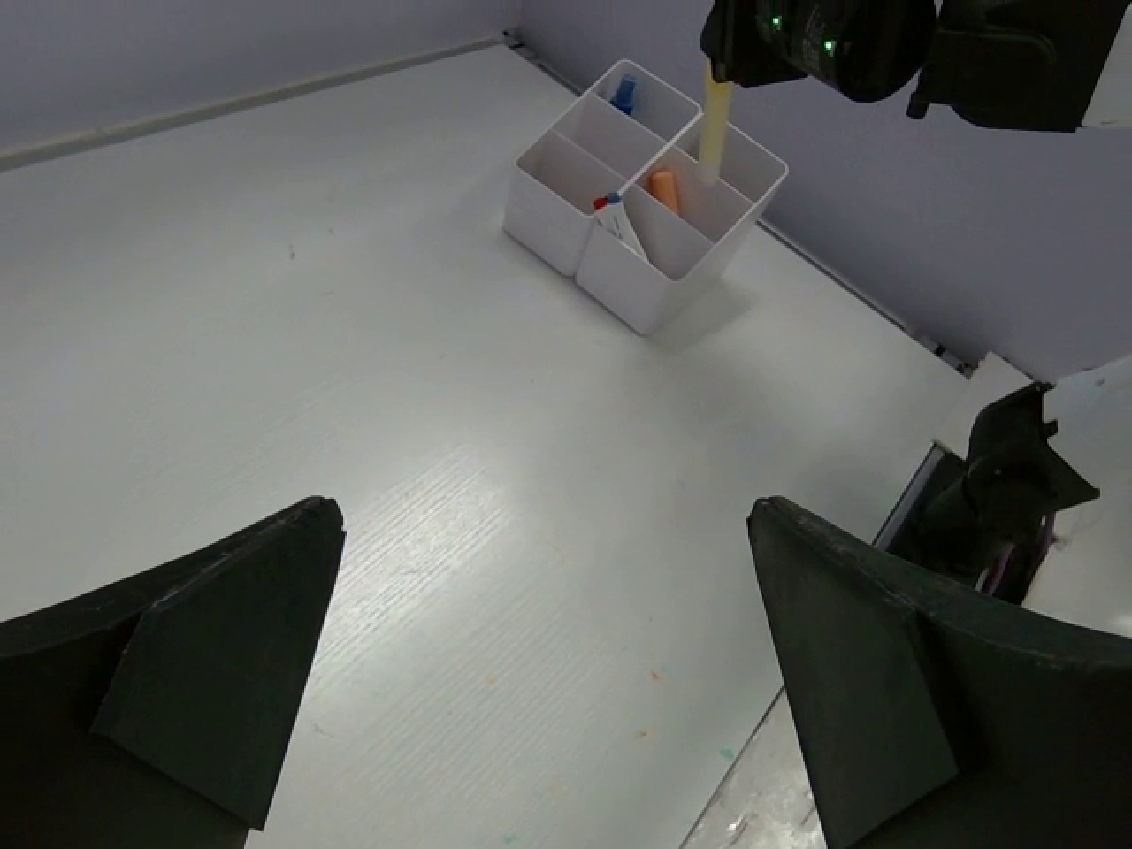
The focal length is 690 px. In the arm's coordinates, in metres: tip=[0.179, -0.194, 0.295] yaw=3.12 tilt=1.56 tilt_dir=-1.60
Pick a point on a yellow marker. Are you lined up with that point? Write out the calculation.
Yellow marker: at (717, 92)
Spot straight below the gripper: (426, 787)
Gap right in the picture ≈ 0.132 m
Gap up in the picture ≈ 0.403 m
Picture right, in the arm's axes = (cos(yaw), sin(yaw)) = (cos(3.12), sin(3.12)) = (-1.000, 0.022)
Picture up, in the arm's axes = (-sin(yaw), cos(yaw)) = (-0.022, -1.000)
Move = gap right · picture right + gap up · picture up = 0.132 · (-1.000, 0.022) + 0.403 · (-0.022, -1.000) = (-0.141, -0.400) m
New position = tip + move = (0.179, -0.194) + (-0.141, -0.400) = (0.038, -0.594) m
Distance to move = √((-0.141)² + (-0.400)²) = 0.424 m
Lined up (within 0.02 m)? 0.424 ≥ 0.02, so no
